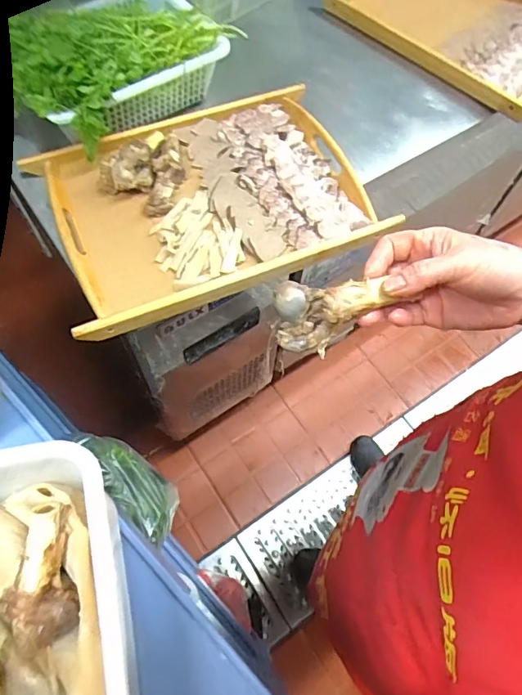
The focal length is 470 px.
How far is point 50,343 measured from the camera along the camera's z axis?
1381 millimetres

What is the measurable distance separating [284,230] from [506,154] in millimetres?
576

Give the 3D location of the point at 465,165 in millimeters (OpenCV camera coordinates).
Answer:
(359, -320, 829)

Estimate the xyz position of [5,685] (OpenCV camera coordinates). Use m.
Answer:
(-0.165, 0.218, 0.305)

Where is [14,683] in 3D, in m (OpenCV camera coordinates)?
(-0.160, 0.219, 0.307)

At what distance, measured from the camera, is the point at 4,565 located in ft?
1.04

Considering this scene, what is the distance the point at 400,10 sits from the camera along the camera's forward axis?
2.429 feet

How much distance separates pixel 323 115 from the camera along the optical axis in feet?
2.25

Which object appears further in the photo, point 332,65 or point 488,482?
point 332,65

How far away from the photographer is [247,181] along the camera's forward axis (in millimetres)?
619

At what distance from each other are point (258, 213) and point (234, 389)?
509 mm

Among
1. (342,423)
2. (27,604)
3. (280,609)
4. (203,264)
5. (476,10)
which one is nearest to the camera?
(27,604)

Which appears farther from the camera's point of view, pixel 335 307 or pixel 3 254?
pixel 3 254

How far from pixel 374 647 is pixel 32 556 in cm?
33.1

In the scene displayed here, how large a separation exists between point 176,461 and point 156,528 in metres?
0.57

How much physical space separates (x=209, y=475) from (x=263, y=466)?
0.467 ft

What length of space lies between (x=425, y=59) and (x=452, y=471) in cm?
69.4

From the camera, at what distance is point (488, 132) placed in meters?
0.75

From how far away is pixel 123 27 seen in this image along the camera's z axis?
614 millimetres

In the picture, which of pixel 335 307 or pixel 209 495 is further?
pixel 209 495

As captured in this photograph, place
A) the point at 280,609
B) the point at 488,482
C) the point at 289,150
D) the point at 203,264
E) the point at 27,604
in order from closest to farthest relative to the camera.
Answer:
the point at 488,482
the point at 27,604
the point at 203,264
the point at 289,150
the point at 280,609

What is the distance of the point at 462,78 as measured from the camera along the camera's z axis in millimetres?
711

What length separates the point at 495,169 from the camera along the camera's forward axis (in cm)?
92.5
